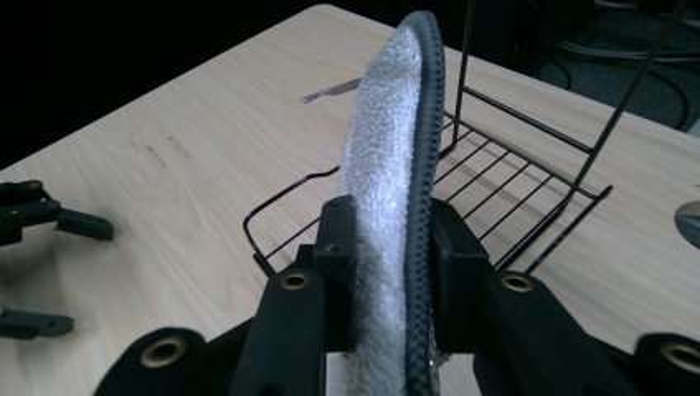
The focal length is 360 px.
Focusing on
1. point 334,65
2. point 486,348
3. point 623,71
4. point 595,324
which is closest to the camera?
point 486,348

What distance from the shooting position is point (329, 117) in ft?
1.231

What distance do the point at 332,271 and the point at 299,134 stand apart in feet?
1.005

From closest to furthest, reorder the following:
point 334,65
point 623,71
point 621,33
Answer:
point 334,65, point 623,71, point 621,33

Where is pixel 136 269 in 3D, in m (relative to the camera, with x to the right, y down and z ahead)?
(-0.176, 0.060, 0.295)

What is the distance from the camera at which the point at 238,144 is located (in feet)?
1.215

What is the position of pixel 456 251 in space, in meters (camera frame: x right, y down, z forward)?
(0.022, 0.011, 0.073)

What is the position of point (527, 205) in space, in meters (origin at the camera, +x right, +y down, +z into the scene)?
(0.137, 0.006, 0.276)

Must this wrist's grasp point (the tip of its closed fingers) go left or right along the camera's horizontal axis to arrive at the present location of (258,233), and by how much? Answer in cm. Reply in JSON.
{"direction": "left", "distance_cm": 8.4}

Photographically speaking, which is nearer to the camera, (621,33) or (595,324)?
(595,324)

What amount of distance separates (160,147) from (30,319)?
20.2 centimetres

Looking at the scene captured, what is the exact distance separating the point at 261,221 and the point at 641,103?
150.9 centimetres

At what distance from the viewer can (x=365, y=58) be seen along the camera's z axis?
17.13 inches

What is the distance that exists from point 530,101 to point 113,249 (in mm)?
411

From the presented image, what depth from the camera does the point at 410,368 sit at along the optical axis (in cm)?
7.0

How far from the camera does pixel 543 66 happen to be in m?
1.435

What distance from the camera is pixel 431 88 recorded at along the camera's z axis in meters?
0.089

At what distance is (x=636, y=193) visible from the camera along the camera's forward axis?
0.886ft

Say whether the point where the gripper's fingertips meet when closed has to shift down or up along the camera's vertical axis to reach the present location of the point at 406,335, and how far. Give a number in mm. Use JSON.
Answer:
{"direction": "down", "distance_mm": 22}

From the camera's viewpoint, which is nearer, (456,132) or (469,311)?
(469,311)

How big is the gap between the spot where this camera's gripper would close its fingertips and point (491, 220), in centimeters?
18.9

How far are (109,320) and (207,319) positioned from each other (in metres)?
0.080

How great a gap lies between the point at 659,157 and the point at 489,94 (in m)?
0.151

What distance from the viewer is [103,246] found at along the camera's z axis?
316mm

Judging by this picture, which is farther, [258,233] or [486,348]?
[258,233]

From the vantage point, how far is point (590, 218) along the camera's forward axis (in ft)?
0.862

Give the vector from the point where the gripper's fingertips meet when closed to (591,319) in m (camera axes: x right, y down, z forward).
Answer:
(0.141, 0.069, 0.108)
